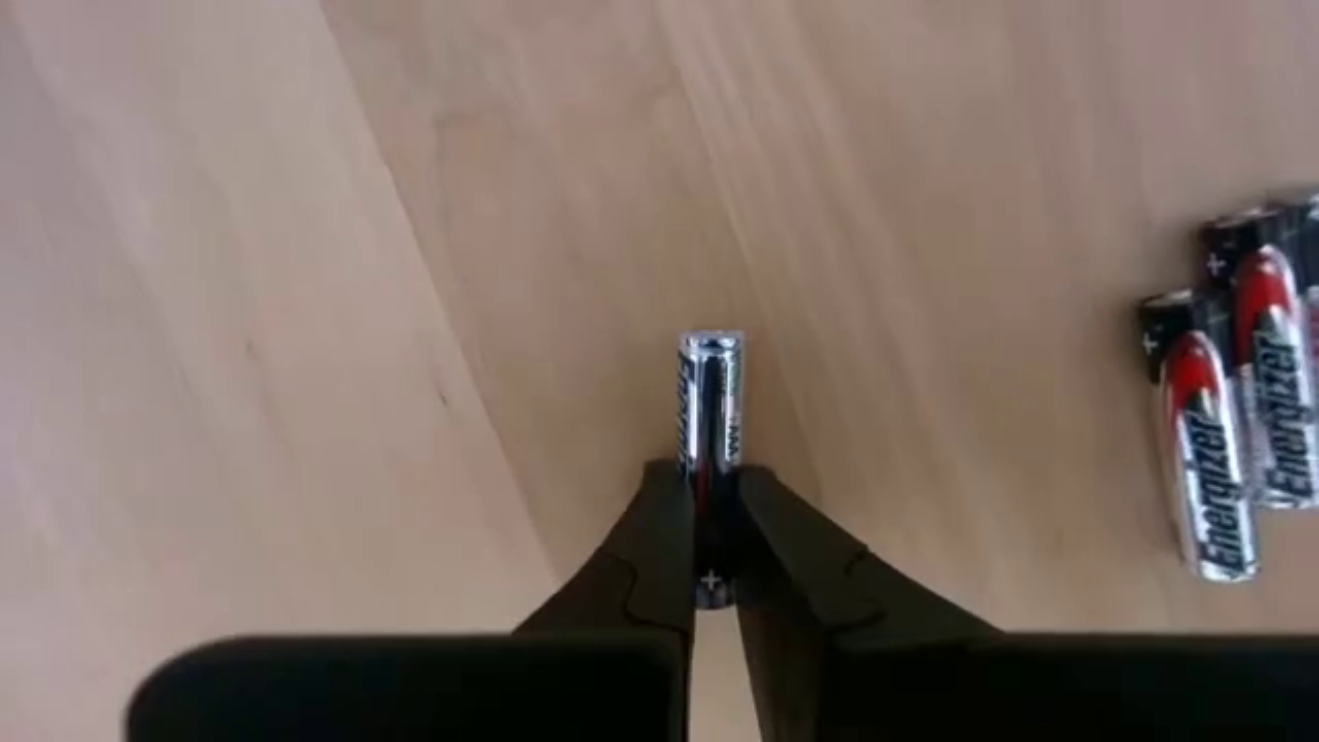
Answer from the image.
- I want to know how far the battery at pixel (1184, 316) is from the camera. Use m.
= 0.081
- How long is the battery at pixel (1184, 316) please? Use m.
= 0.039
